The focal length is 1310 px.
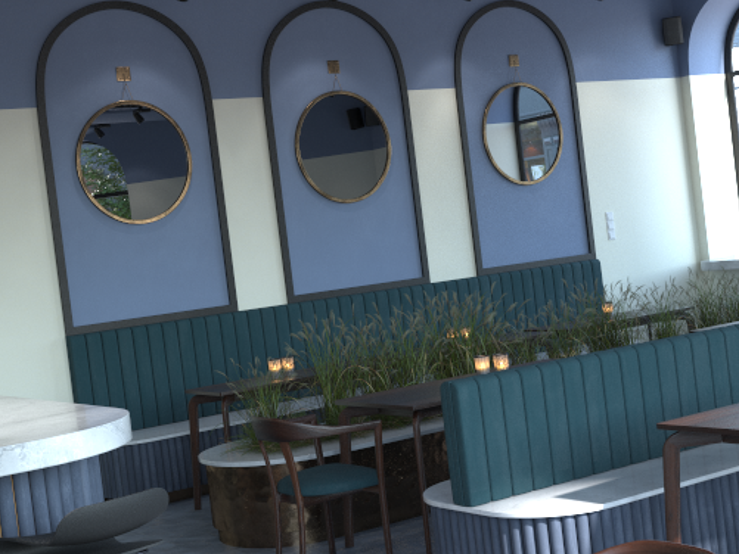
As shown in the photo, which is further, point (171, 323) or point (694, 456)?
point (171, 323)

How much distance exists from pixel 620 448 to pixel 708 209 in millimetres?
6831

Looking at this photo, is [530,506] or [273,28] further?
[273,28]

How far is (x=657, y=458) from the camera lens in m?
5.70

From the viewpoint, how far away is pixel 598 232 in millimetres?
11362

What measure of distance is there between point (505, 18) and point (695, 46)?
210cm

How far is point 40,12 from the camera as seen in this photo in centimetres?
868

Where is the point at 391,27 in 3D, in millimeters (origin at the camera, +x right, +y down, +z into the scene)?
(172, -1956, 10252)

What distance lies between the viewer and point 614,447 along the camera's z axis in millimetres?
5573

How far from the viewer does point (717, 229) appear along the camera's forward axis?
12031 millimetres

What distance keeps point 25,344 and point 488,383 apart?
4285 mm

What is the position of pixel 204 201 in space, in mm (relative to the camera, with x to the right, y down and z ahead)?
(-1176, -540, 9285)

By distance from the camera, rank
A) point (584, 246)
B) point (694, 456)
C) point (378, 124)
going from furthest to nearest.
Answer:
point (584, 246) → point (378, 124) → point (694, 456)

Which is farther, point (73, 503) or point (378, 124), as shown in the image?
point (378, 124)

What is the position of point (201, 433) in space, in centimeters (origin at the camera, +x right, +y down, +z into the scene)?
(-111, 103, 857)

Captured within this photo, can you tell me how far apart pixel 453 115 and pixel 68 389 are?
3.86 meters

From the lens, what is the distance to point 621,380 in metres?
5.63

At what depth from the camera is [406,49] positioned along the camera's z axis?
1032 cm

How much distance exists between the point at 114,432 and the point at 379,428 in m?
2.32

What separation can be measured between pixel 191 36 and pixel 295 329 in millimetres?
2238

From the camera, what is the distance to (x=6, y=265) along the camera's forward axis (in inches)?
334

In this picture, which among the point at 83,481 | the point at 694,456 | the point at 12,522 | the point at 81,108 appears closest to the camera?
the point at 12,522

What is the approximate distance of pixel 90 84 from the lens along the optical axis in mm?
8854
